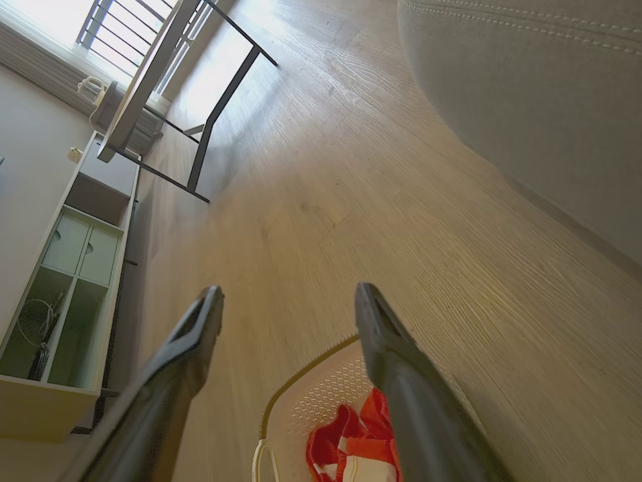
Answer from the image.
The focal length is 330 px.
- depth at the surface at (191, 61): 10.2 feet
- estimated depth of the surface at (169, 157): 7.9 feet
- the surface at (279, 207) depth estimate: 3.4 feet
- Euclidean the surface at (157, 255)–the surface at (191, 61): 7.7 feet
